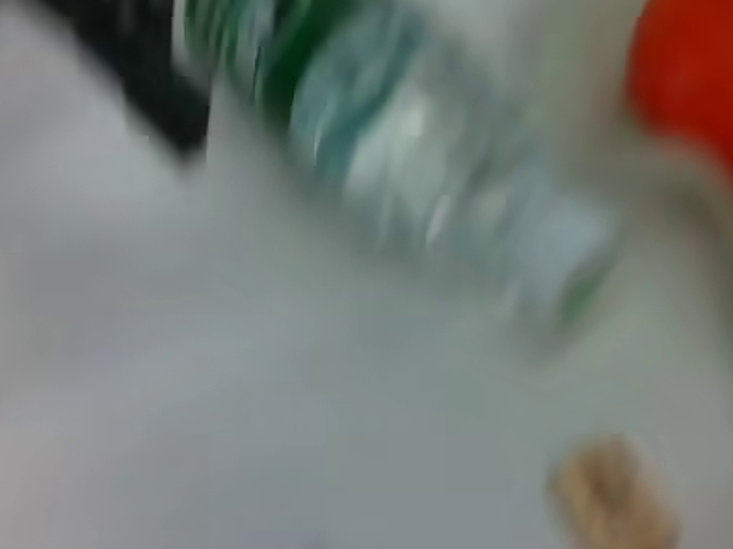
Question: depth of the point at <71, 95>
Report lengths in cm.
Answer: 40 centimetres.

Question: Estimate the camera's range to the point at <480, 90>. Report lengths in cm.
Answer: 33 centimetres.

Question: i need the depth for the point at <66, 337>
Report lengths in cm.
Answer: 35 centimetres.

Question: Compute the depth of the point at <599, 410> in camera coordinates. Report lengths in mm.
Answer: 325 millimetres.

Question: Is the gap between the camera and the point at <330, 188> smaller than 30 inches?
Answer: Yep.

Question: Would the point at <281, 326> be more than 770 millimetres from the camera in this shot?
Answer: Nope.

